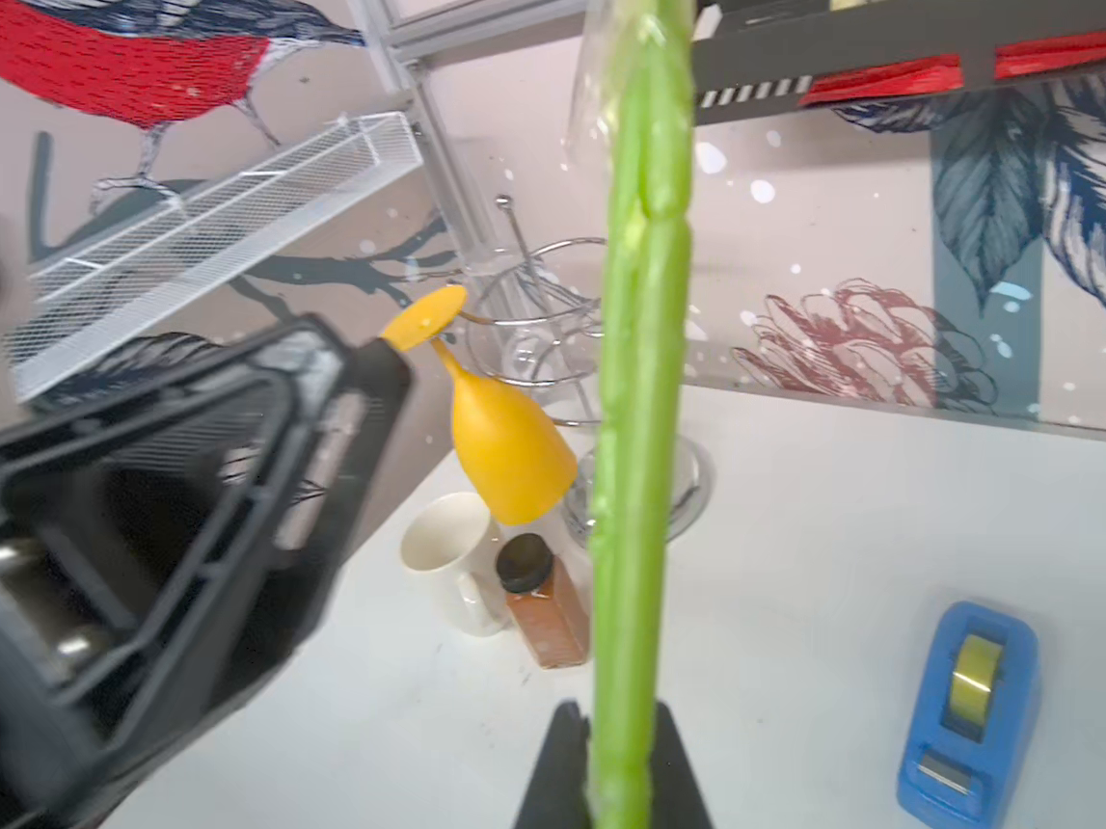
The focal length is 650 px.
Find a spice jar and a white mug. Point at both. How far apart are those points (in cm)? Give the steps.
Spice jar: at (542, 595), depth ≈ 48.0 cm
White mug: at (452, 526), depth ≈ 57.7 cm
Difference in the image plane ≈ 9.3 cm
Depth difference = 57.7 − 48.0 = 9.7 cm
Distance = √(difference in the image plane² + depth difference²) = √(9.3² + 9.7²) = 13.4 cm
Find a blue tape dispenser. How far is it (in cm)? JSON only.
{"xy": [979, 695], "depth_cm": 37.1}
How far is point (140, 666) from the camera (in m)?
0.12
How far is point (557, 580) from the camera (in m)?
0.49
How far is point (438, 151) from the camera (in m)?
0.80
